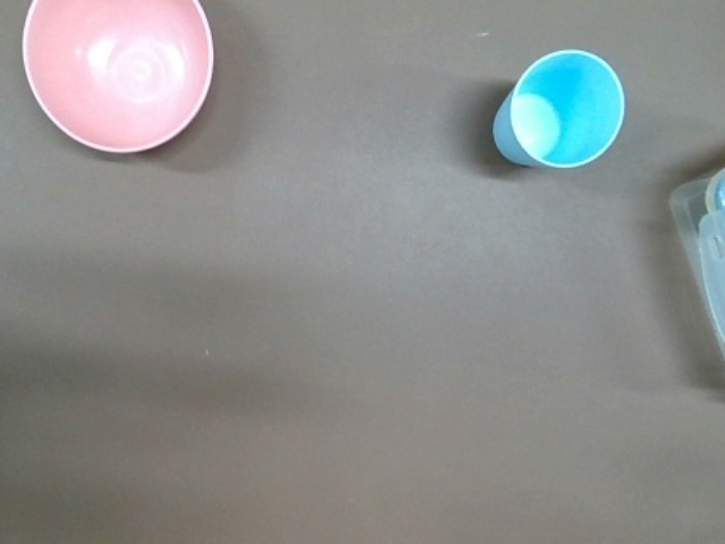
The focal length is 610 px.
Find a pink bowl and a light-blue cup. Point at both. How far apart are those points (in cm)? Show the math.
Pink bowl: pixel (117, 30), depth ≈ 45.7 cm
Light-blue cup: pixel (559, 117), depth ≈ 47.7 cm
Difference across the image ≈ 34.6 cm
Depth difference = 47.7 − 45.7 = 2.0 cm
Distance = √(difference across the image² + depth difference²) = √(34.6² + 2.0²) = 34.7 cm
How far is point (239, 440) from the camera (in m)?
0.529
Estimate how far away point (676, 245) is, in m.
0.500
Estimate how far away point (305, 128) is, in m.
0.485
